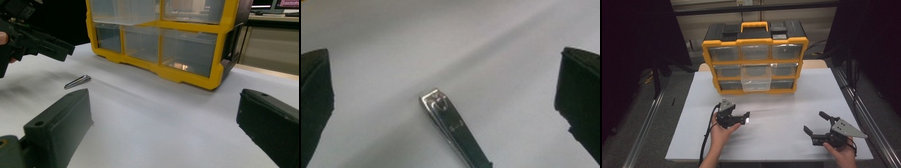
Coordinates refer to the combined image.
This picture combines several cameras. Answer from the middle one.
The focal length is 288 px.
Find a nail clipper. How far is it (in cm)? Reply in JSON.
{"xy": [459, 140], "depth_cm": 14.6}
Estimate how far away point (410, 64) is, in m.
0.18
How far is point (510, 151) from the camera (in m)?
0.15
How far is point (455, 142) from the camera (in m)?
0.15
